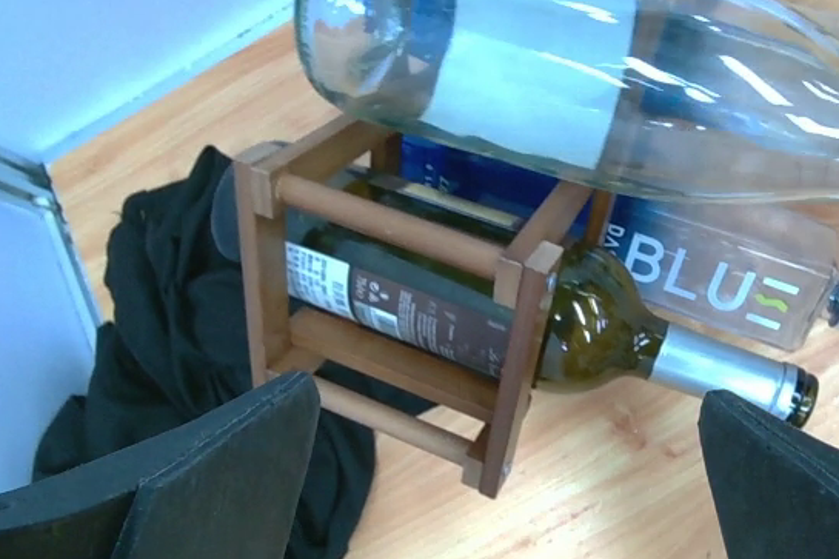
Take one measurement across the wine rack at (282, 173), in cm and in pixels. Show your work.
Actual span ≈ 13.1 cm
Edge pixels: (240, 223), (541, 341)
Span in pixels = √((541 − 240)² + (341 − 223)²) = 323 px
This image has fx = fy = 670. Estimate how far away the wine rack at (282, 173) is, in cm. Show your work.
Depth = focal length × actual span ÷ span in pixels = 670 × 13.1 ÷ 323 = 27.2 cm
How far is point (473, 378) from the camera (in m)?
0.31
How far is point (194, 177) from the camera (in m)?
0.47
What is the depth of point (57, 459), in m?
0.45
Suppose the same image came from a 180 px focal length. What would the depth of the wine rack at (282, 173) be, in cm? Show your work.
Depth = focal length × actual span ÷ span in pixels = 180 × 13.1 ÷ 323 = 7.3 cm
